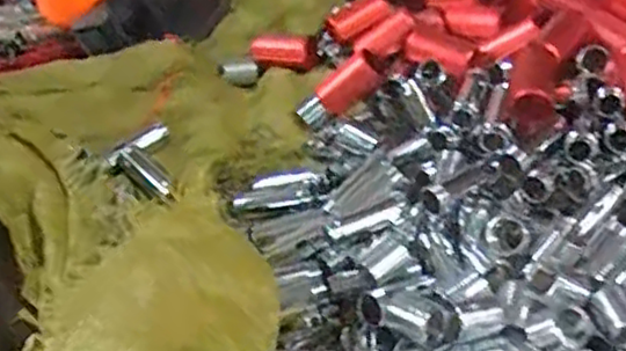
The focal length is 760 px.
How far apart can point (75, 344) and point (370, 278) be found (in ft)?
0.698

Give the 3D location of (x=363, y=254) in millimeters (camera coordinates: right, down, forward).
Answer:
(38, 60, 573)

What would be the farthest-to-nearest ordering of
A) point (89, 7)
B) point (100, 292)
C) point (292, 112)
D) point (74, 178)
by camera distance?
point (89, 7) → point (292, 112) → point (74, 178) → point (100, 292)

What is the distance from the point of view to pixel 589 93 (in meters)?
0.605

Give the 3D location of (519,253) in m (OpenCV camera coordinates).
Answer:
(0.146, 0.055, 0.529)

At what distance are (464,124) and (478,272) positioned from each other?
0.148 m

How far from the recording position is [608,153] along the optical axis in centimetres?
58.4

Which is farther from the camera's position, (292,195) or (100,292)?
(292,195)

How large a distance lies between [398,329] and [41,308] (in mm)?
220

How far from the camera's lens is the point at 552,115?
0.603m

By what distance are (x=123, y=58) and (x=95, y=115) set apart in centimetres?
6.8

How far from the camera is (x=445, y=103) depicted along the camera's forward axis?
66.9 centimetres

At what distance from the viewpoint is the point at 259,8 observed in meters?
0.829

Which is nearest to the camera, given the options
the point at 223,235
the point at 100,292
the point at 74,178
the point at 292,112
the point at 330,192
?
the point at 100,292

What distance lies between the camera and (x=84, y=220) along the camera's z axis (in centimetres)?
54.3

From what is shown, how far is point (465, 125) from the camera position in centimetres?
62.4

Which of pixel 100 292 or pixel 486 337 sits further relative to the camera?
pixel 486 337

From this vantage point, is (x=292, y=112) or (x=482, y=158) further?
(x=292, y=112)

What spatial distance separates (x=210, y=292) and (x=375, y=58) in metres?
0.341

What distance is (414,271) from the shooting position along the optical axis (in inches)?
22.11

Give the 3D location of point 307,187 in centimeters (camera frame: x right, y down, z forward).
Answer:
(-0.4, 1.0, 64.7)

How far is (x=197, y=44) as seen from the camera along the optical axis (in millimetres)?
810

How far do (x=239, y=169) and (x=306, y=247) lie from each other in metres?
0.126
